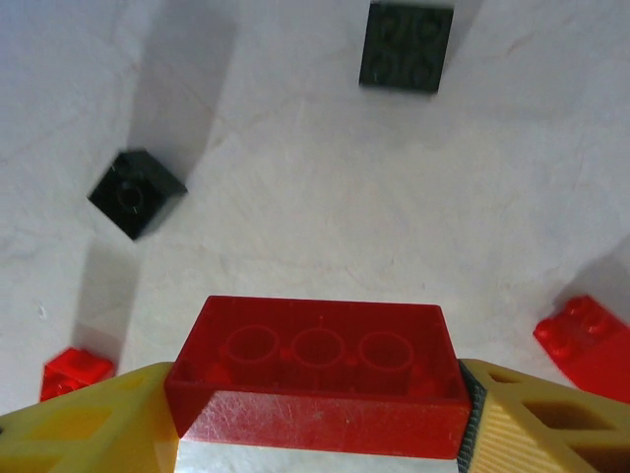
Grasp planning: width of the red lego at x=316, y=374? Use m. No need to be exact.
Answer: 0.03
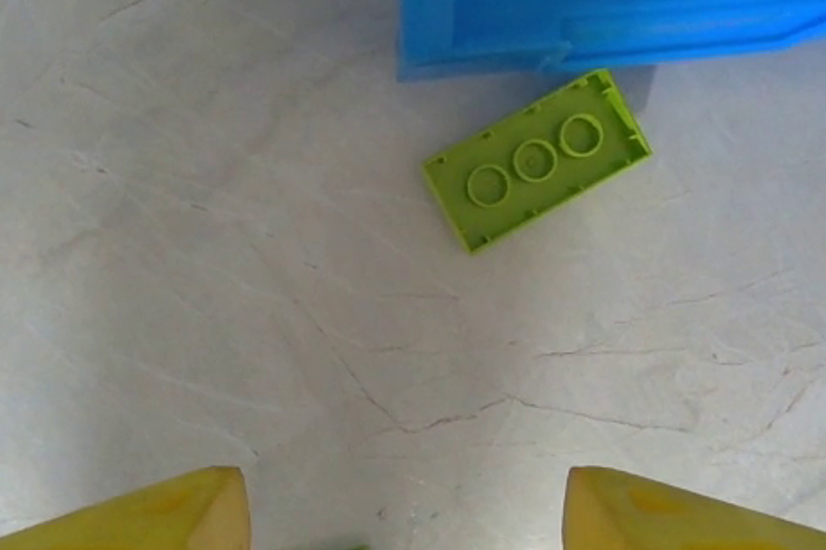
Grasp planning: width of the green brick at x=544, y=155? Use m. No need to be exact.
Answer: 0.03
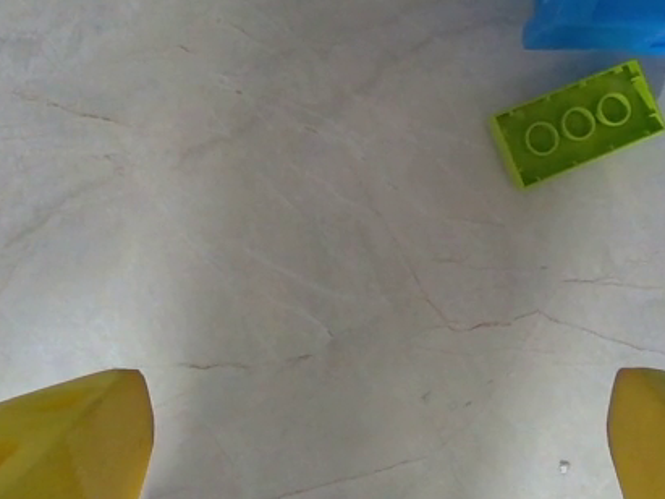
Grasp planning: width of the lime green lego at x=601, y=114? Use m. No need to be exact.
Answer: 0.03
